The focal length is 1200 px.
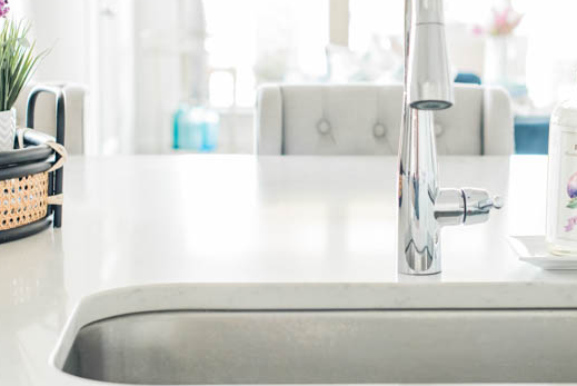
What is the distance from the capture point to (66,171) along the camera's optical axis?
5.84ft

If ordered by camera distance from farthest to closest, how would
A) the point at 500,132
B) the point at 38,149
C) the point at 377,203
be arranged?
1. the point at 500,132
2. the point at 377,203
3. the point at 38,149

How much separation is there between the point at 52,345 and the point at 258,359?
0.23 meters

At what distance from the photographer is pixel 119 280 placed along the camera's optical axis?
111 cm

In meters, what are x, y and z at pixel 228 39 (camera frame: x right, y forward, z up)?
(-0.35, 6.96, 0.89)

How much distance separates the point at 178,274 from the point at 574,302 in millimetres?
369

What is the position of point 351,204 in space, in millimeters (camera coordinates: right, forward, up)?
(80, 1518, -14)

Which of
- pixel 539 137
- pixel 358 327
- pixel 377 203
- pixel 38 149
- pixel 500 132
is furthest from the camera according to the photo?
pixel 539 137

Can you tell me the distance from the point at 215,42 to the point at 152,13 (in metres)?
0.39

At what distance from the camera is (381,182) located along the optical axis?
168cm

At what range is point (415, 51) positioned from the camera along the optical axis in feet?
3.37

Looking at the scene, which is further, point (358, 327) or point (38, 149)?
point (38, 149)

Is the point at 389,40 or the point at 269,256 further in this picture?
the point at 389,40

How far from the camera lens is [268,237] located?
4.29 feet

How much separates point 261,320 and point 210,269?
0.30ft

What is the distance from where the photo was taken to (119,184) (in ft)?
5.52

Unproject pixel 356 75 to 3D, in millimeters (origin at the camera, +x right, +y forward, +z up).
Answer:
(303, 5339, 528)

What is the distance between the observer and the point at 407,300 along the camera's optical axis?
1.09 m

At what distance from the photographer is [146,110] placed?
687 cm

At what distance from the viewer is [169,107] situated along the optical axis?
6.88m

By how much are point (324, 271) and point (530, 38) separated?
6.01 meters

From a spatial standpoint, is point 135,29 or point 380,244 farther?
point 135,29

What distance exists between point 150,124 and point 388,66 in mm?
1898
